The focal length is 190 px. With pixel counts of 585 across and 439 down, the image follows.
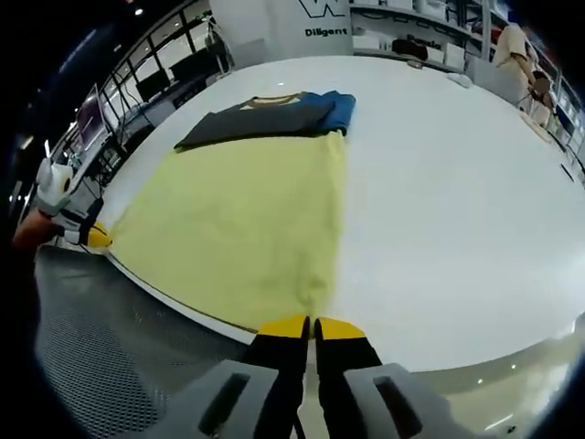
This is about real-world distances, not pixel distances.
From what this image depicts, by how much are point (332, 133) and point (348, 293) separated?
0.652 ft

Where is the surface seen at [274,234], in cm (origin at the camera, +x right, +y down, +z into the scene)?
(-2.6, 0.4, 17.1)

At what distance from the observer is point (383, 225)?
0.528 ft

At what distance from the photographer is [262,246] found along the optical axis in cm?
16.7

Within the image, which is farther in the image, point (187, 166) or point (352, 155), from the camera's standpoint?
point (187, 166)

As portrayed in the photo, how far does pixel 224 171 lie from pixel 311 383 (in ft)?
0.83

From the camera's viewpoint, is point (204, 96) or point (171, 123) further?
point (204, 96)

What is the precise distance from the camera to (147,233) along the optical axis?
0.20m

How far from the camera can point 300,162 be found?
0.713ft

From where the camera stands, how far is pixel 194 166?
25.9cm

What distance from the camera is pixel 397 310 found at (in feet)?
0.40

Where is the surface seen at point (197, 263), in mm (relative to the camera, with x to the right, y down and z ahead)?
(-104, 33, 168)

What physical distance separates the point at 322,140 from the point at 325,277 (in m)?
0.18

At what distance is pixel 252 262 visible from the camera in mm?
160

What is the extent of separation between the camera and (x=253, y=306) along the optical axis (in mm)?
140

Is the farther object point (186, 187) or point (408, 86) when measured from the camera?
point (408, 86)

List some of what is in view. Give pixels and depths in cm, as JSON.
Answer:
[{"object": "yellow cloth", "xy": [238, 219], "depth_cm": 18.7}, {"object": "desk", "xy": [457, 201], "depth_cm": 16.0}]

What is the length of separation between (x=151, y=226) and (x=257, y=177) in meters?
0.17
